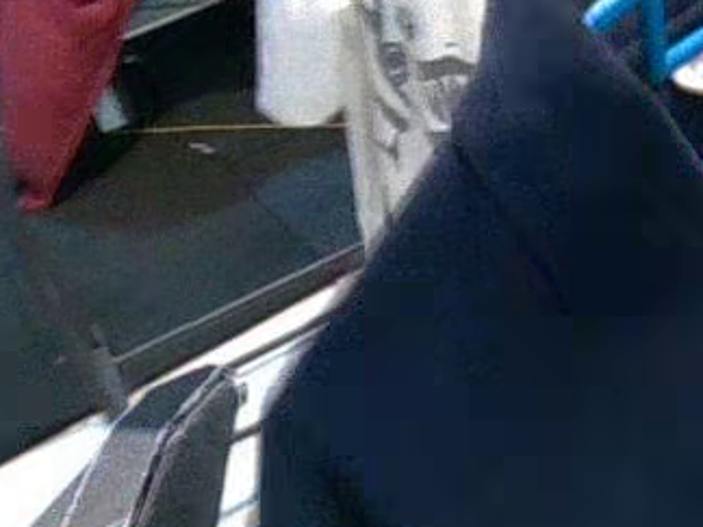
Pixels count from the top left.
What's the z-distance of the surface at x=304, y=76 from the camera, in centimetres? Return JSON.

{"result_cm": 94.1}

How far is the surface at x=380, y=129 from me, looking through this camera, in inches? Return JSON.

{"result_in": 38.3}

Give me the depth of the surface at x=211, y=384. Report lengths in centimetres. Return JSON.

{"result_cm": 10.4}

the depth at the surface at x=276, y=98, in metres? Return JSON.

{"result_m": 0.959}

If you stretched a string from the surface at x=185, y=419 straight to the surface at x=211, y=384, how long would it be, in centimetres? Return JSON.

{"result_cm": 1.0}

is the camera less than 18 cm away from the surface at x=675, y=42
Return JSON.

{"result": false}

